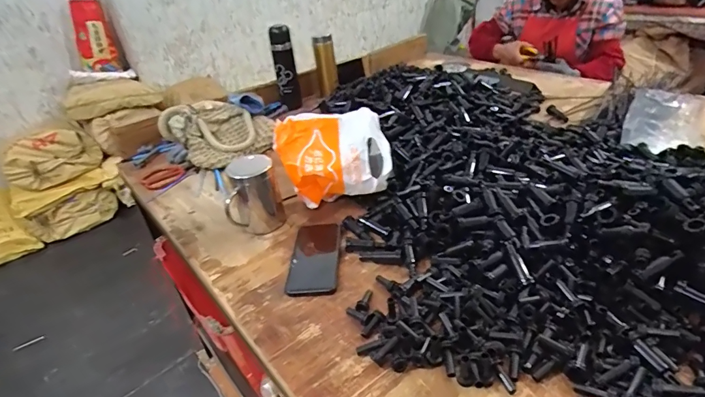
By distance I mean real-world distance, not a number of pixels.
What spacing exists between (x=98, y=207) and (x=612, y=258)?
2.19m

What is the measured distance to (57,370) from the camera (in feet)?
4.45

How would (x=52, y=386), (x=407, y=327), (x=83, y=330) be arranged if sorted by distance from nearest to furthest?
(x=407, y=327) < (x=52, y=386) < (x=83, y=330)

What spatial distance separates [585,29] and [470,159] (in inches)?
38.34

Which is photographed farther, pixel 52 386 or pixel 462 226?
pixel 52 386

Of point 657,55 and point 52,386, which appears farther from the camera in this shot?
point 657,55

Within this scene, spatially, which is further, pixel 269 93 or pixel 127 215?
pixel 127 215

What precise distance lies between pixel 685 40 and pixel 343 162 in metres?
1.99

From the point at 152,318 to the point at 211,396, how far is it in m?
0.38

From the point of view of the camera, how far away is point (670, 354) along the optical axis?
440 millimetres

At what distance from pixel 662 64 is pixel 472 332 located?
193.1cm

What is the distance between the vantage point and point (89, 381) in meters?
1.33

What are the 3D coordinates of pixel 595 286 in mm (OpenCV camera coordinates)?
(304, 110, 512)

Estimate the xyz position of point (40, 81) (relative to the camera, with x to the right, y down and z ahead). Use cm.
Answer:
(-163.6, -61.1, 214.2)

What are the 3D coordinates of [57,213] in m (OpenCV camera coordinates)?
(-1.380, 0.069, 1.912)

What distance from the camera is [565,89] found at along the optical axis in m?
1.10

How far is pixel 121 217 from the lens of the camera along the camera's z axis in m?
1.94

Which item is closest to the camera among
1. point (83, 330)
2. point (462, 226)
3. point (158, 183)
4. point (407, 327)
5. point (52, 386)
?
point (407, 327)

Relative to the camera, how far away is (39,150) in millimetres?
1817

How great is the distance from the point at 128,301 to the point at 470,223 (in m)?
1.44

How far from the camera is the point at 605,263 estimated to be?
52.4cm

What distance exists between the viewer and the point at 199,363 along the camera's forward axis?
1.36 meters

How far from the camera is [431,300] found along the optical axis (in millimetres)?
531
